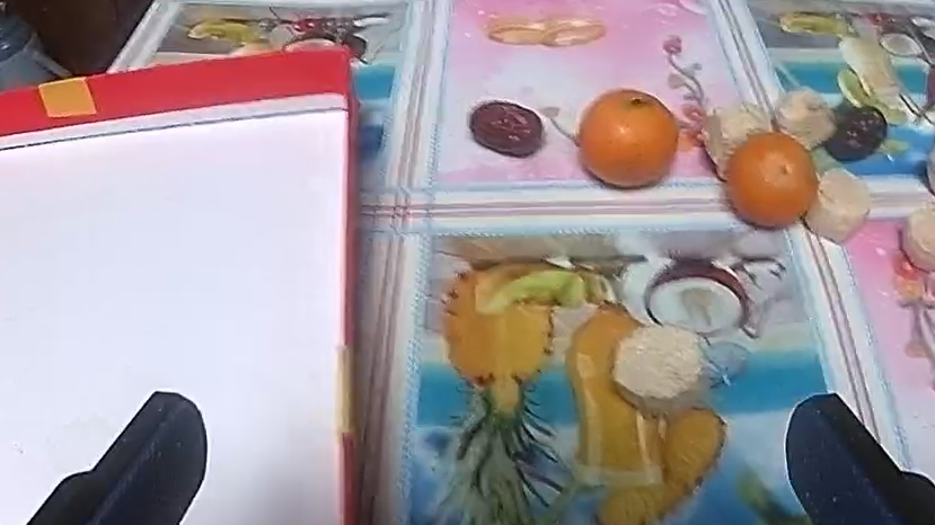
Query: Judging by the image, how wide do you think the orange at (x=626, y=128) is?
Result: Around 3.6 cm across.
Query: Camera-to-red-rimmed box range?
Result: Roughly 22.7 cm.
Query: In this picture, how far from the camera is the orange at (x=626, y=128)?
Result: Looks like 23.6 cm.
